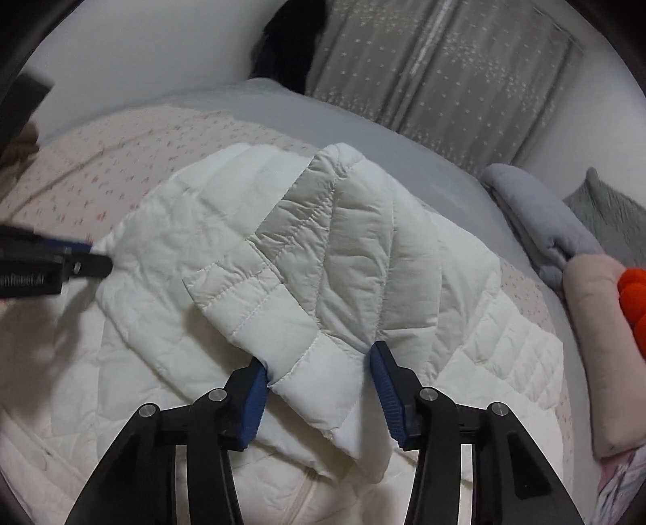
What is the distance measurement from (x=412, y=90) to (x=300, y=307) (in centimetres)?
222.7

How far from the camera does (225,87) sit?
31.03 inches

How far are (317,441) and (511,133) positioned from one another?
255.7 centimetres

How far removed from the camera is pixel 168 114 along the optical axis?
0.394 m

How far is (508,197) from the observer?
732 millimetres

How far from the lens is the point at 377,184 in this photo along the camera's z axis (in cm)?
11.8

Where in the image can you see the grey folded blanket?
(541, 214)

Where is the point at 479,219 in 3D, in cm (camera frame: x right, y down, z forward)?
(46.0, -18.2, 60.8)

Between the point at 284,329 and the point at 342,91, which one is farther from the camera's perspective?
the point at 342,91

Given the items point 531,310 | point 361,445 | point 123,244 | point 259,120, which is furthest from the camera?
point 259,120

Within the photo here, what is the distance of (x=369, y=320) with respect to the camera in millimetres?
119

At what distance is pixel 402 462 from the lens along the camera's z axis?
0.110 meters

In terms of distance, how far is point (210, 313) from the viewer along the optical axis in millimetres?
108

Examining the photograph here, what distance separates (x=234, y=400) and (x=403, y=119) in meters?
2.288

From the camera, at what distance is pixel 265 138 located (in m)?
0.413

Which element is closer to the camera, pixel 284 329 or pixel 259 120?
pixel 284 329

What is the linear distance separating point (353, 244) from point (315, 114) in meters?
0.857

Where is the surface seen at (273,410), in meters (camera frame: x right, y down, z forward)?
(-0.025, 0.064, 0.109)
